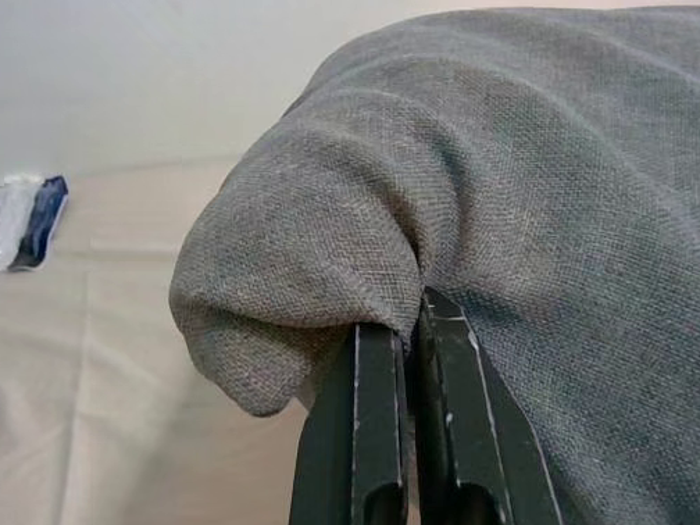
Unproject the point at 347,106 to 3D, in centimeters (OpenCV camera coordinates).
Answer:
(0.0, -3.3, 11.8)

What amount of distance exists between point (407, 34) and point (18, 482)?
20.78 inches

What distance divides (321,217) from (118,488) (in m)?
0.480

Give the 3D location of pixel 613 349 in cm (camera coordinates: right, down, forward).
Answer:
(4.5, 1.5, 9.6)

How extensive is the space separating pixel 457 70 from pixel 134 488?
1.558 ft

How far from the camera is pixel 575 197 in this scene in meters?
0.107

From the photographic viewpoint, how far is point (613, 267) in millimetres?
99

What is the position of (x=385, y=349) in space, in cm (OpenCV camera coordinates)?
(0.5, 1.3, 8.4)

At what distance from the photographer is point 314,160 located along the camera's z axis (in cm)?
10.5

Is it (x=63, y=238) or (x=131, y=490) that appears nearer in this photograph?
(x=131, y=490)

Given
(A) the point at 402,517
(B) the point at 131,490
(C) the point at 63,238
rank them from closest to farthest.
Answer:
(A) the point at 402,517 → (B) the point at 131,490 → (C) the point at 63,238

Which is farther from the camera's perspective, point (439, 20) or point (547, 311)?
point (439, 20)

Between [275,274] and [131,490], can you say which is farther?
[131,490]

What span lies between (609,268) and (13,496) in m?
0.558

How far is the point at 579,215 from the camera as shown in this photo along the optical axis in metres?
0.105

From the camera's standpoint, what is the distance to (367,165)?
0.333ft

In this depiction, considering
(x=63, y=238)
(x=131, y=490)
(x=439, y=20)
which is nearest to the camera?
(x=439, y=20)

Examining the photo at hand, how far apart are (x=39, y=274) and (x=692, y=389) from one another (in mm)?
789

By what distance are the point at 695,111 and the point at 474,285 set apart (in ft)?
0.229

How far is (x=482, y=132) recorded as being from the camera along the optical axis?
0.118 meters

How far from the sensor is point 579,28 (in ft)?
0.493

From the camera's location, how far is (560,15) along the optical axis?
0.532ft

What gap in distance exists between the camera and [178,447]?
0.507 metres
